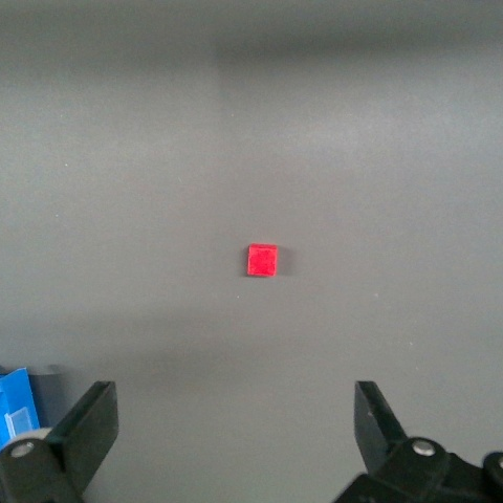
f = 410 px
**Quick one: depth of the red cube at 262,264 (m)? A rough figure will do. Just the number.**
0.53

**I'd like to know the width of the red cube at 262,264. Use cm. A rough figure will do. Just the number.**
4

